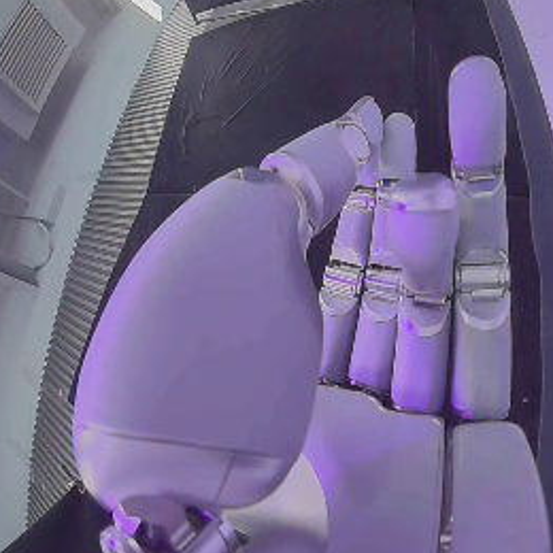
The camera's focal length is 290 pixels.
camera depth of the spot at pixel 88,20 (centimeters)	159.1
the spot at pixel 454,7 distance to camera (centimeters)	67.3
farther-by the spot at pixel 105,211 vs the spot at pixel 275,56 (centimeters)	22.8
